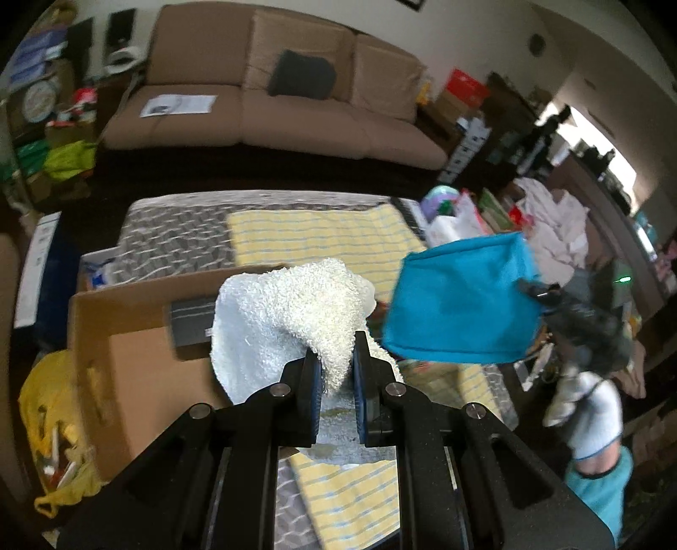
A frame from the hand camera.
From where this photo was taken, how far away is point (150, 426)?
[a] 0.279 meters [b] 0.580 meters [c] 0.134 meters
a
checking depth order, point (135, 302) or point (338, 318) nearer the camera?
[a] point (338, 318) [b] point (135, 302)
a
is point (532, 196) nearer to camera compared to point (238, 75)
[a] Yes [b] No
b
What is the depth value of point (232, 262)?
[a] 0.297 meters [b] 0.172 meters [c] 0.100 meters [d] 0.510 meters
d
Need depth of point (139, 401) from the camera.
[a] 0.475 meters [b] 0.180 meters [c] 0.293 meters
c
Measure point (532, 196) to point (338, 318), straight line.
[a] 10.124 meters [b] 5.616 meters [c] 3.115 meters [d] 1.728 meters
d
